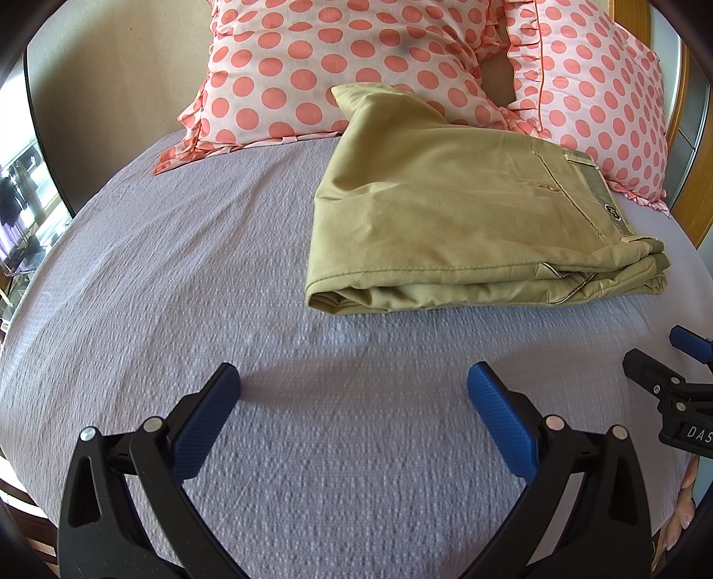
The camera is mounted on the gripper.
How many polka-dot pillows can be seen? Two pillows.
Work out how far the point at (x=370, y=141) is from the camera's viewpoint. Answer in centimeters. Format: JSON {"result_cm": 18.6}
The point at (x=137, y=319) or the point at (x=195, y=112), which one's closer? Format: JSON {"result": "point at (x=137, y=319)"}
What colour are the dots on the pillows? The dots are coral pink.
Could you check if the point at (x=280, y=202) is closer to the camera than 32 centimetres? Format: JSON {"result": true}
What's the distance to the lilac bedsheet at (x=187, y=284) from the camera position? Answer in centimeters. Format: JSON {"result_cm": 14.6}
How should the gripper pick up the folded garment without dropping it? Pinch several layers of fabric firmly, then lift slowly.
